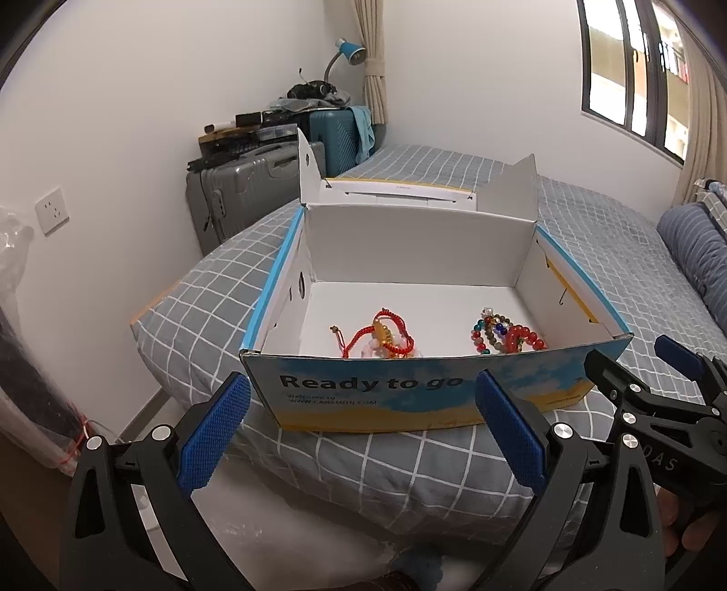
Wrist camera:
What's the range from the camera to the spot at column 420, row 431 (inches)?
9.4 in

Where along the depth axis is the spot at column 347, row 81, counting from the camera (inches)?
42.6 in

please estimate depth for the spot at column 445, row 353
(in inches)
12.1 in

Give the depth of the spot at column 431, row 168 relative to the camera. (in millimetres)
1022 mm

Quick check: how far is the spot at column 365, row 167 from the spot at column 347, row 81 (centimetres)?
57.9 cm

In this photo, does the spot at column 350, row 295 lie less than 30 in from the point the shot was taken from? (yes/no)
yes

